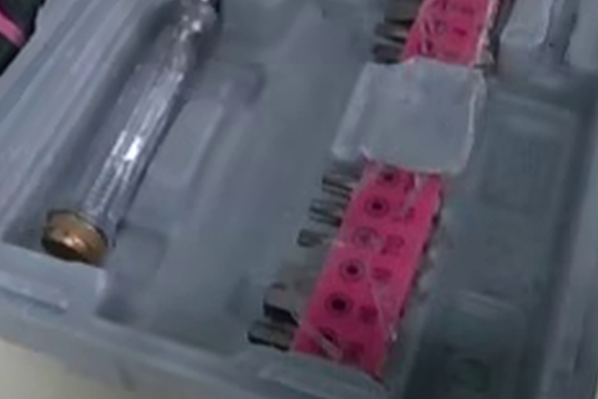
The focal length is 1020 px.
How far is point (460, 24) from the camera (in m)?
0.24
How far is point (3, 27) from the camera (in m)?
0.23
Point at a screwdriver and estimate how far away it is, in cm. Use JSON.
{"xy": [81, 232], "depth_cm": 20.0}
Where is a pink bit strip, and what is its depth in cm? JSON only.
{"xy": [375, 261], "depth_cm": 19.2}
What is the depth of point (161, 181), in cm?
21.2
